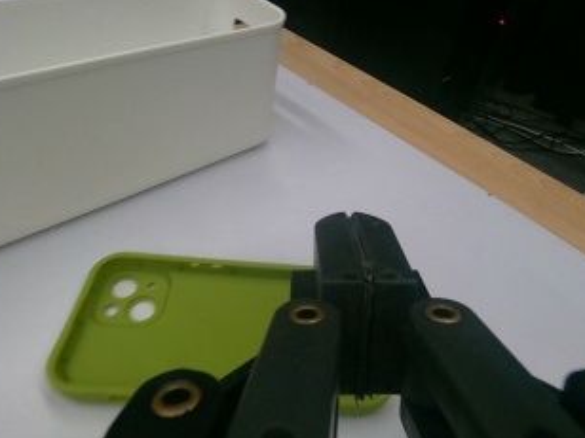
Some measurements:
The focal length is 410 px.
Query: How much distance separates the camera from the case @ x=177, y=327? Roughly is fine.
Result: The camera is 8 in from the case @ x=177, y=327.
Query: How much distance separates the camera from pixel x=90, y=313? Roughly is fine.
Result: The camera is 8 in from pixel x=90, y=313.
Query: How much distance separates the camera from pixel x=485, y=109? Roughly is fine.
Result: The camera is 70 in from pixel x=485, y=109.
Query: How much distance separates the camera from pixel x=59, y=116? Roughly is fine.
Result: The camera is 8 in from pixel x=59, y=116.
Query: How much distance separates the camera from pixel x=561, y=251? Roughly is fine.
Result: The camera is 10 in from pixel x=561, y=251.
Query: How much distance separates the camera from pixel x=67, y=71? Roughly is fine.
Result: The camera is 8 in from pixel x=67, y=71.
